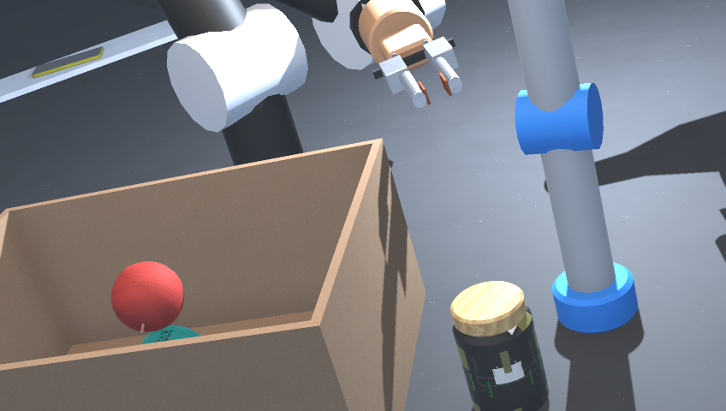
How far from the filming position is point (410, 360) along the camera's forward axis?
34.92 inches

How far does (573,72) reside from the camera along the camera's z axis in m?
0.777

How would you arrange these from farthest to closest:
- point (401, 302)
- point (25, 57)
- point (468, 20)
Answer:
point (25, 57)
point (468, 20)
point (401, 302)

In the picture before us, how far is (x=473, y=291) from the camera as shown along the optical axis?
785 millimetres

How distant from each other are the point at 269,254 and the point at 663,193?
41.1 centimetres

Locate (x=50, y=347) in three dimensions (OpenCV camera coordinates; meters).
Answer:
(-0.325, 0.147, 1.048)

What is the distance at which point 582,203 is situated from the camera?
0.818 m

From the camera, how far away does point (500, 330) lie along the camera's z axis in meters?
0.748

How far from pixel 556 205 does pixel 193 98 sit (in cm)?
48.6

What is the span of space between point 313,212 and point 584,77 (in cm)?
57.8

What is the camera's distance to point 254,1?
2346 millimetres

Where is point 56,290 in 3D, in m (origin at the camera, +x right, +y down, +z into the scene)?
(-0.320, 0.089, 1.055)

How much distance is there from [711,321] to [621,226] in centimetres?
19.1

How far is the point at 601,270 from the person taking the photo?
0.847 meters

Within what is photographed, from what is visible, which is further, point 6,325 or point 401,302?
point 6,325

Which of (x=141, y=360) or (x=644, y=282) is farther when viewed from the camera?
(x=644, y=282)

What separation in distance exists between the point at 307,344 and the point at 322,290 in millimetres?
46

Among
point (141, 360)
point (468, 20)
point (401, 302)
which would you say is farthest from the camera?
point (468, 20)

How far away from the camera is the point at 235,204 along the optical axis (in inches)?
38.24

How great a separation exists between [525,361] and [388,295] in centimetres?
13.9

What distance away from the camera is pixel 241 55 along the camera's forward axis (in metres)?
1.101

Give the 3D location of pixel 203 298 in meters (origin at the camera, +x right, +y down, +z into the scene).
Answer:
(-0.163, 0.095, 1.030)
